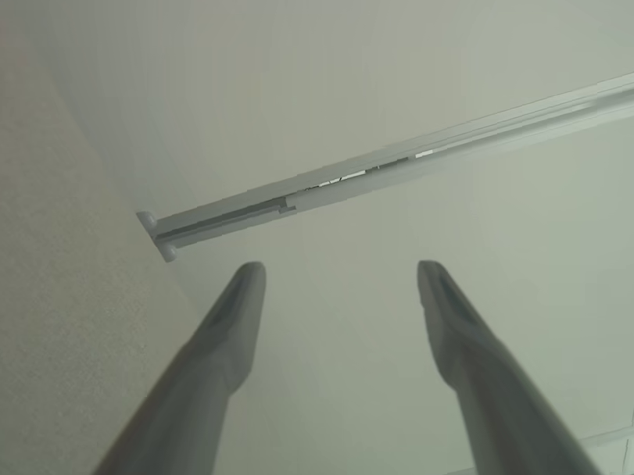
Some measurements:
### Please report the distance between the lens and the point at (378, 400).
1023 millimeters

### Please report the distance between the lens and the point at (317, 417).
1056 millimeters

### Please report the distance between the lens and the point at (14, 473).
222 millimeters

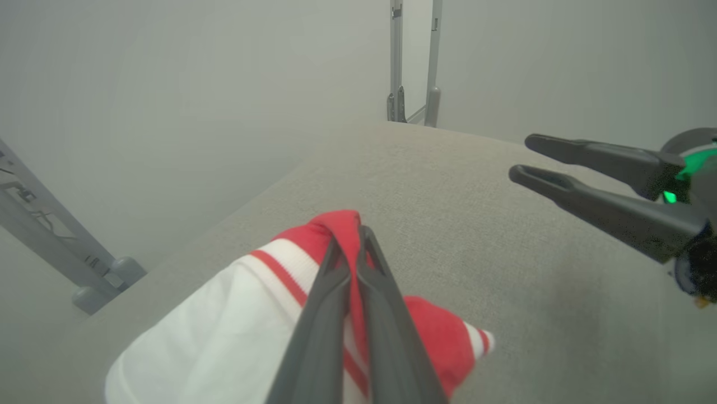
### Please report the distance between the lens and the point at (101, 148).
434 millimeters

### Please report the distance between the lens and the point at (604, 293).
266 millimeters

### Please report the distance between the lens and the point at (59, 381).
226 millimeters

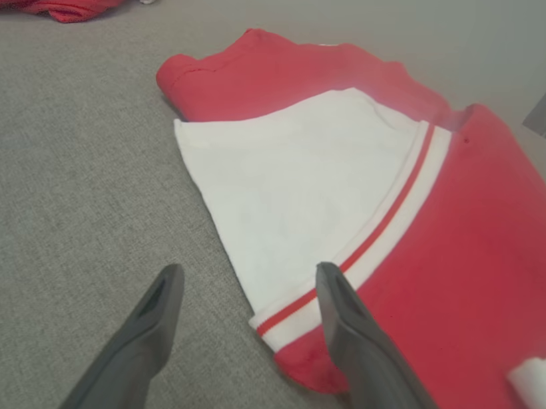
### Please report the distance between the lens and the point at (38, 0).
277 millimeters

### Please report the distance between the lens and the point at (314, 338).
122 millimeters

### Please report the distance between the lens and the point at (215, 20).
349 millimeters

